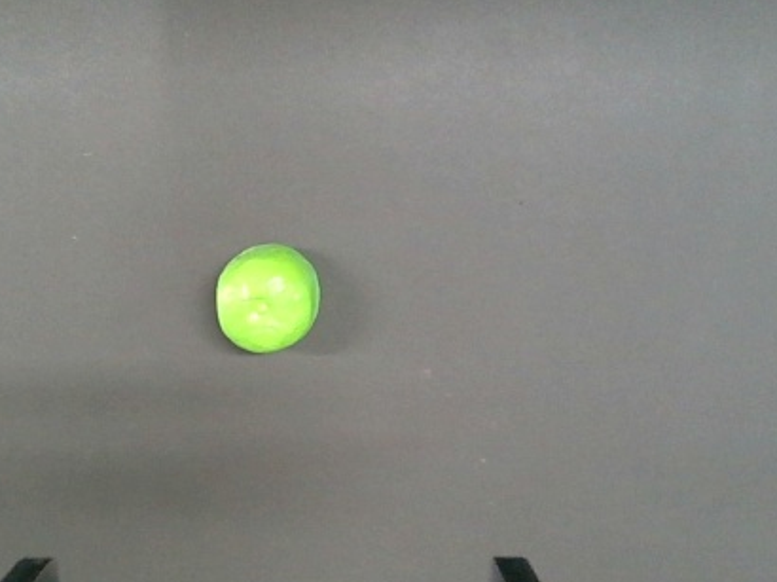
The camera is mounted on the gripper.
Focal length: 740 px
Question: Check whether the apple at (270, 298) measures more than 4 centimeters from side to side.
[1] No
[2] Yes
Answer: 2

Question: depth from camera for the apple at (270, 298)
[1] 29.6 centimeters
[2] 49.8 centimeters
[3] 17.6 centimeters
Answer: 2

